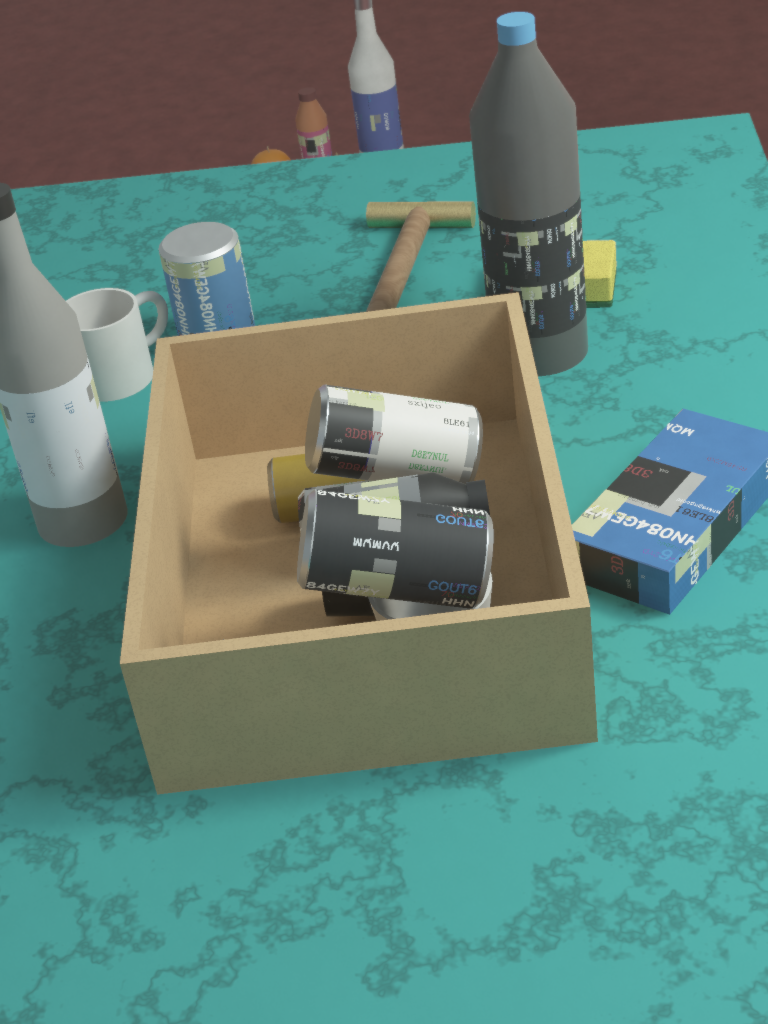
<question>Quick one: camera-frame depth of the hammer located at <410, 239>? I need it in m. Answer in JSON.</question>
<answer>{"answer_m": 1.68}</answer>
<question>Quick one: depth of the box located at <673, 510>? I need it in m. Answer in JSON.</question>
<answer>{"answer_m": 1.25}</answer>
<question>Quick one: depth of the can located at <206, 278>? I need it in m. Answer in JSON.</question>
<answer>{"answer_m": 1.53}</answer>
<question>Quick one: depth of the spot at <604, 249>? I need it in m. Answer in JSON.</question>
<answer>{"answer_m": 1.59}</answer>
